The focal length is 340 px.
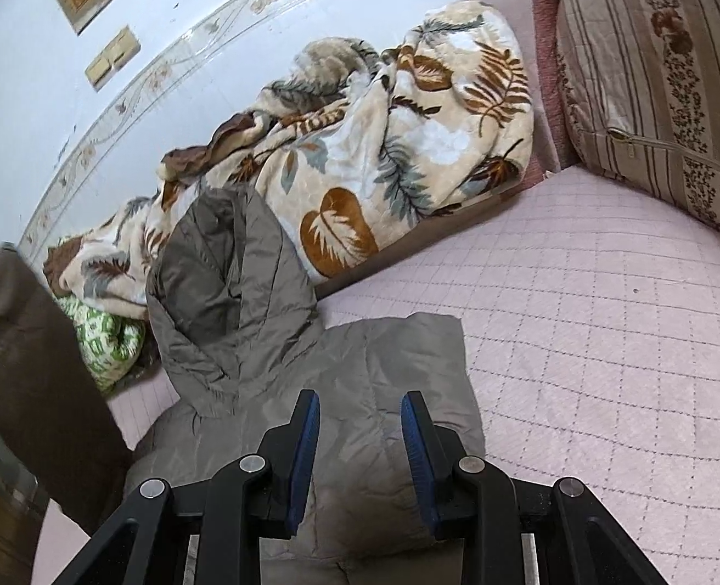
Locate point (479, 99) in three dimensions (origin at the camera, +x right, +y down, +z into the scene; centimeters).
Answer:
(17.3, -28.4, 41.2)

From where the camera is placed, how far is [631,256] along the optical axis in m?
0.272

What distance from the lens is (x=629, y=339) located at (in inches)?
8.50

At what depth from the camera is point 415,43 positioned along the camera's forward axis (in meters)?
0.510

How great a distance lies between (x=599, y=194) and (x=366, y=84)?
1.409 ft

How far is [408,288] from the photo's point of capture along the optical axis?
43.5cm

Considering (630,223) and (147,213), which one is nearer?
(630,223)

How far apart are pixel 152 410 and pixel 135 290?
0.239 metres

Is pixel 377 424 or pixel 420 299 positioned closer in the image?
pixel 377 424

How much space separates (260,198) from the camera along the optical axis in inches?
16.94

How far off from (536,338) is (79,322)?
0.760 m

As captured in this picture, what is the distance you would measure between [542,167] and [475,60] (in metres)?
0.211

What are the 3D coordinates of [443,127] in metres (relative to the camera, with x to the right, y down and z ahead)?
(0.123, -0.246, 0.449)

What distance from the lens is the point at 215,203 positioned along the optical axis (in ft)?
1.386

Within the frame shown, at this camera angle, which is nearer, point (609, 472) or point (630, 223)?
point (609, 472)

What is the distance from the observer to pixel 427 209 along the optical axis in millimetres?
428

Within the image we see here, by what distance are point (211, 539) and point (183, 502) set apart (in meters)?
0.018

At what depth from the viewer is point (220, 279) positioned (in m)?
0.469

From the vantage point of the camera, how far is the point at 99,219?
2.424 ft

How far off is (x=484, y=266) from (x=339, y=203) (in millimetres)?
214

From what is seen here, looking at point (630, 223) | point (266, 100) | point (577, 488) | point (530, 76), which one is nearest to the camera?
point (577, 488)

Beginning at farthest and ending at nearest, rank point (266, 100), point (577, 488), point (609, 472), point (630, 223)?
point (266, 100)
point (630, 223)
point (609, 472)
point (577, 488)

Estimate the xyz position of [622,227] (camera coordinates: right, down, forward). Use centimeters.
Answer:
(31.2, -8.3, 30.8)
